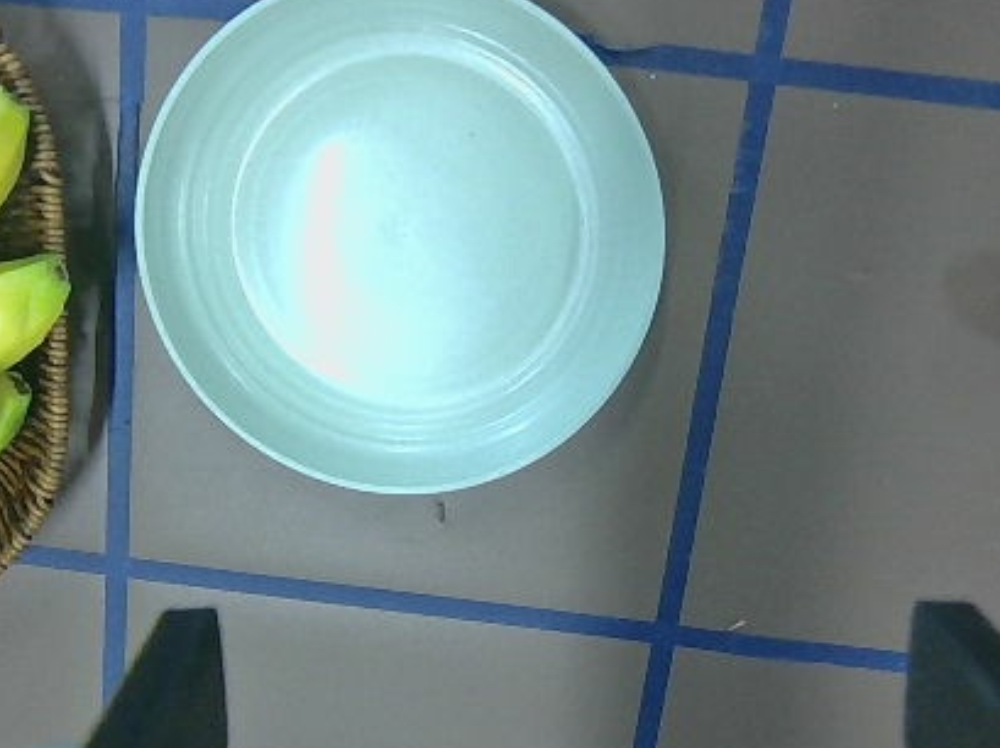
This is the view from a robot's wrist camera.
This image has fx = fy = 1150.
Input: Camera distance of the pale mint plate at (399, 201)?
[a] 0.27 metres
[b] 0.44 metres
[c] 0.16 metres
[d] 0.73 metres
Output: b
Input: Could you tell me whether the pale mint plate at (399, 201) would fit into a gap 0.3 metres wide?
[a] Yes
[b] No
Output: a
